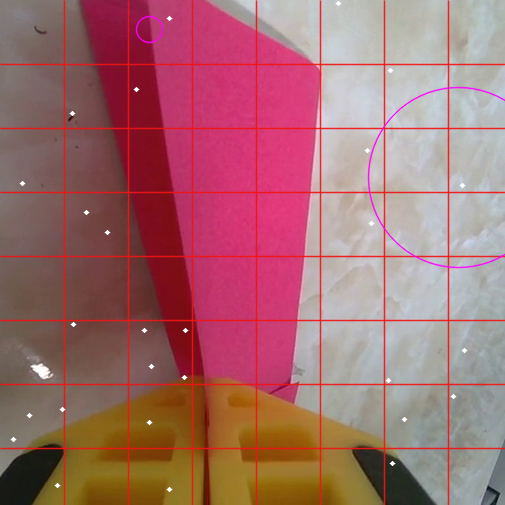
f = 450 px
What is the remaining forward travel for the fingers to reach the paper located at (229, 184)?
Roughly 0.048 metres
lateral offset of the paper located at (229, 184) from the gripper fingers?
Right: 0.005 metres
